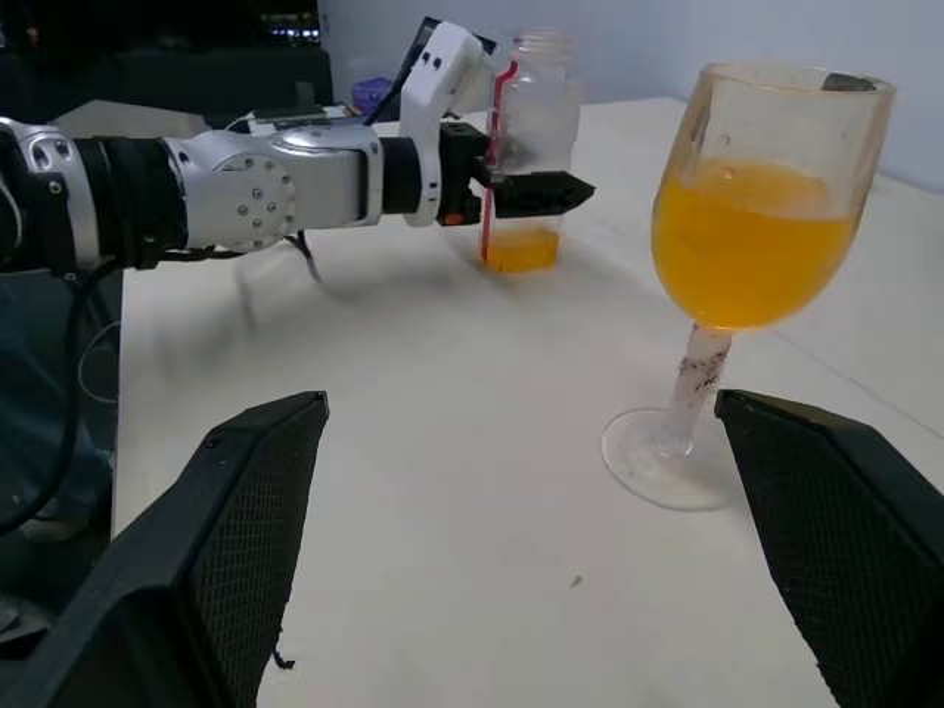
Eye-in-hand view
Can u tell how long the drink at (x=519, y=247) is I make the drink at (x=519, y=247) about 5.6 cm.
how far away is the drink at (x=519, y=247) from the camera in this shot Maybe 41.3 cm.
